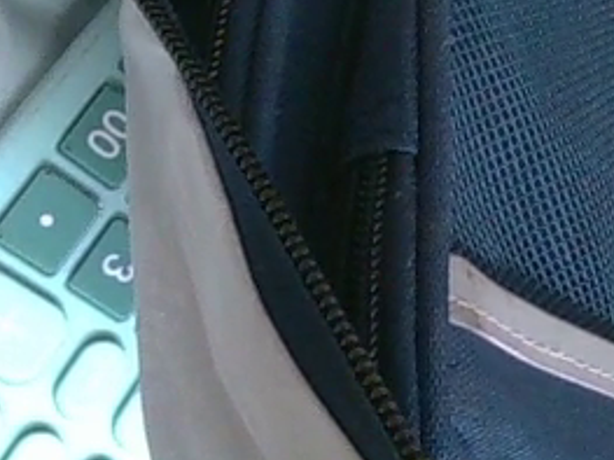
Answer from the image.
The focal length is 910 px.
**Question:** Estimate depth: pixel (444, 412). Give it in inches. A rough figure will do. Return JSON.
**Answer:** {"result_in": 4}

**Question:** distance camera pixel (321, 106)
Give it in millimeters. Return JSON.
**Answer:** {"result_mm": 129}

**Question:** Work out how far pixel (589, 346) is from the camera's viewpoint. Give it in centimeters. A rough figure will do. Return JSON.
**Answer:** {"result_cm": 14}

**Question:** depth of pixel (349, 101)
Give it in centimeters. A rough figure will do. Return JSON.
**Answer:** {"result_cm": 13}

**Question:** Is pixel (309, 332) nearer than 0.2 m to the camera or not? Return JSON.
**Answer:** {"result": true}

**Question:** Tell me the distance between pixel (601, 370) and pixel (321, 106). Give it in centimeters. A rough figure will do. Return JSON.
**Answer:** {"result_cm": 6}

